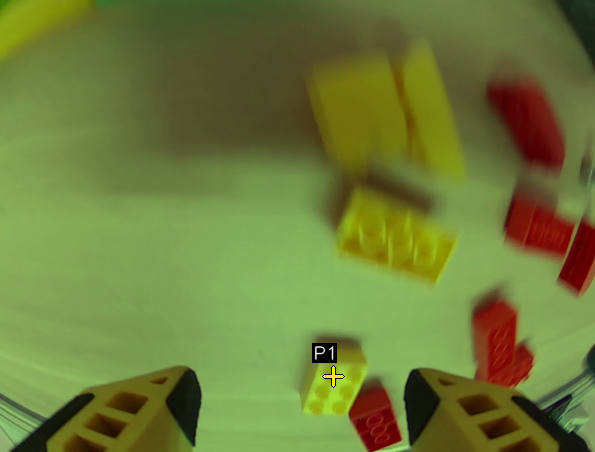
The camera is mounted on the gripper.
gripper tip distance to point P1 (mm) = 93
